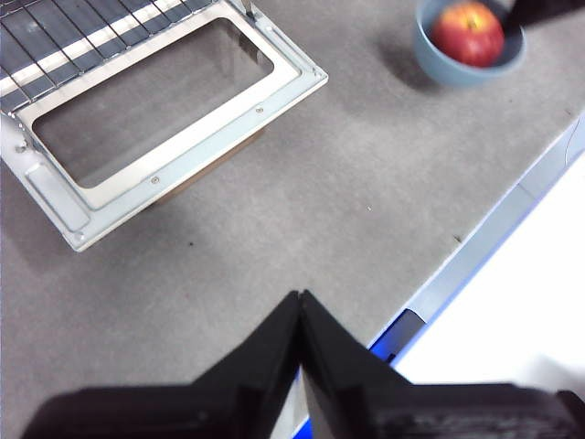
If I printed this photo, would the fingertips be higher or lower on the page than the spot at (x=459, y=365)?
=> higher
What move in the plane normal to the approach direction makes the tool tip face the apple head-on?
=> 18.2 cm right, 10.3 cm up
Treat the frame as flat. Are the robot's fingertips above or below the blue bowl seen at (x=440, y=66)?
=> below
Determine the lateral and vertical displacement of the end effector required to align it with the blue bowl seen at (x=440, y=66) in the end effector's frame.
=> 15.3 cm right, 6.9 cm up
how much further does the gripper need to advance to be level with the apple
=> 38.9 cm
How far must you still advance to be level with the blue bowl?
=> 38.2 cm
